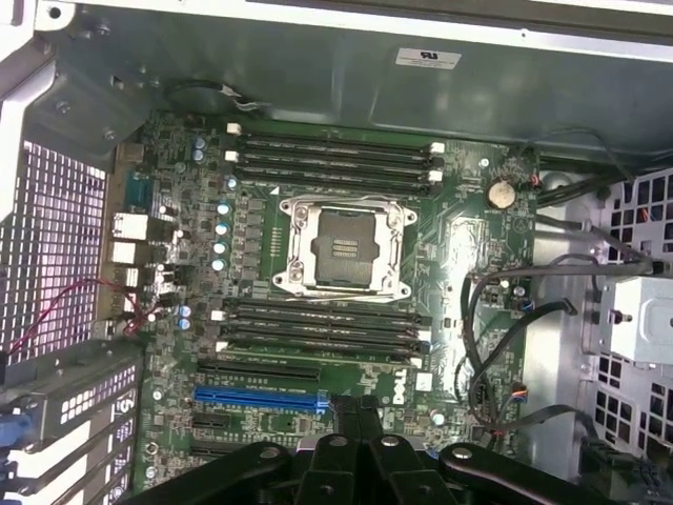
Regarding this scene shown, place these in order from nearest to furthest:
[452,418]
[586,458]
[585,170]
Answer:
[586,458] → [452,418] → [585,170]

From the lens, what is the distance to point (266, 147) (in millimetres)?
309

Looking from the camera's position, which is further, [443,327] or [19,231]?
[443,327]

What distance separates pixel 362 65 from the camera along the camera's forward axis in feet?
0.702

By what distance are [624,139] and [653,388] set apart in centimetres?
16.8

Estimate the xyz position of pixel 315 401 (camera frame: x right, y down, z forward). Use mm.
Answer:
(-14, 105, 302)

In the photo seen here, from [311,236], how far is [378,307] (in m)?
0.073

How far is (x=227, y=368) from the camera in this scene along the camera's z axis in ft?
0.994

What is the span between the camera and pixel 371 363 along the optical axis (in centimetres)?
31.0

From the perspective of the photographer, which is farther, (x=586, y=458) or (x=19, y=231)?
(x=586, y=458)

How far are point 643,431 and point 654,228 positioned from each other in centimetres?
13.8

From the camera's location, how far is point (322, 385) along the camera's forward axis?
310 mm

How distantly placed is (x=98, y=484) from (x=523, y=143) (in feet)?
1.227

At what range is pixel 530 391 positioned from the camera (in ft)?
1.072

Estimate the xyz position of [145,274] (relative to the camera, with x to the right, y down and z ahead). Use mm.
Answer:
(-140, 12, 305)

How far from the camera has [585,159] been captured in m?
0.329

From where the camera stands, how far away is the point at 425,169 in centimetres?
30.9

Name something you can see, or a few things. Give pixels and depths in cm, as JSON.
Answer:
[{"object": "socket", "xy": [342, 245], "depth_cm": 30.9}]
